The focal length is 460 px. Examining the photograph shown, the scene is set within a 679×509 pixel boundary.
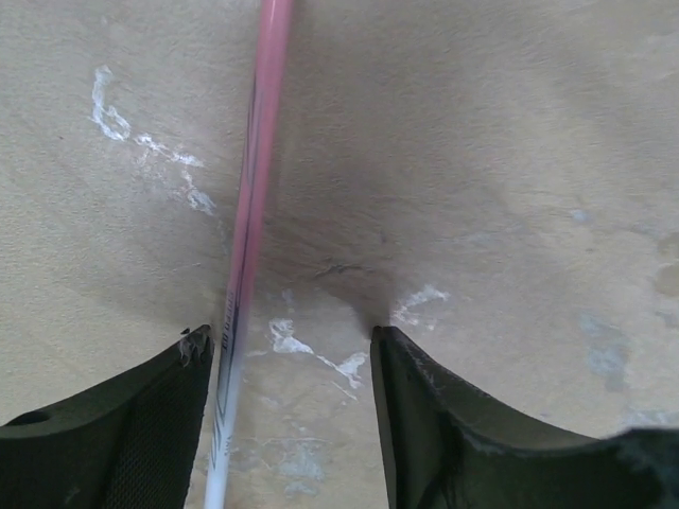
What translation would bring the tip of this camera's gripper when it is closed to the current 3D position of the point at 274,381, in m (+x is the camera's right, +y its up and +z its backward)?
(-0.011, -0.019, -0.014)

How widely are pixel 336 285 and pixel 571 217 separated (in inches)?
2.92

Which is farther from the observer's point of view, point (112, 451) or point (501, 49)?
point (501, 49)

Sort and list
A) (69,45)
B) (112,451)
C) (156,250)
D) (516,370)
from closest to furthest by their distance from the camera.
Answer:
(112,451), (69,45), (156,250), (516,370)

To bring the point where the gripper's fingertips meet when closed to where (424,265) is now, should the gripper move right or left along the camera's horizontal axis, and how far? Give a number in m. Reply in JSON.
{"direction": "right", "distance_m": 0.039}

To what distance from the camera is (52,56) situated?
0.113m

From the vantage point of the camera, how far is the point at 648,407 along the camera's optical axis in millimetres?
175

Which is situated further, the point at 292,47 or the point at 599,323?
the point at 599,323

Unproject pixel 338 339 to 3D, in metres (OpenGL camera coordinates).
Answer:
(0.000, -0.029, -0.155)

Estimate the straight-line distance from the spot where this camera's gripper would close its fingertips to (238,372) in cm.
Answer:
3.0

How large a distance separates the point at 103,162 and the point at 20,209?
3.0 centimetres

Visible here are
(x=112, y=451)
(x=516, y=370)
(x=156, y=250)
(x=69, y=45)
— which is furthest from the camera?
(x=516, y=370)

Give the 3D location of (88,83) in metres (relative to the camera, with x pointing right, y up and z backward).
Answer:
(-0.065, 0.045, -0.116)

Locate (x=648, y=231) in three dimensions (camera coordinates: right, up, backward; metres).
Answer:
(0.095, 0.007, -0.143)

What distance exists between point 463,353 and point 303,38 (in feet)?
0.369

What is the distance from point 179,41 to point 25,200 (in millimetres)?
65

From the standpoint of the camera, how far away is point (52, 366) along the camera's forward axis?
0.506ft

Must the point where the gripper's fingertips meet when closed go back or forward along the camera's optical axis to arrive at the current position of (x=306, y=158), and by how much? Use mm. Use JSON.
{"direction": "back", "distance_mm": 20}

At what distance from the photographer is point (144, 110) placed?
0.393ft

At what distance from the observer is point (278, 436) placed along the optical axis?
173 mm

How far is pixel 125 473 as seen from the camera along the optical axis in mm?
72

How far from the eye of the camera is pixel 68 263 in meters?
0.138

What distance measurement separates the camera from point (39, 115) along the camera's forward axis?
0.389 ft

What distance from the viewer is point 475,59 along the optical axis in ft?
0.389

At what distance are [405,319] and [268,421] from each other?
0.066m

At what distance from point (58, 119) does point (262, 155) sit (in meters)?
0.055
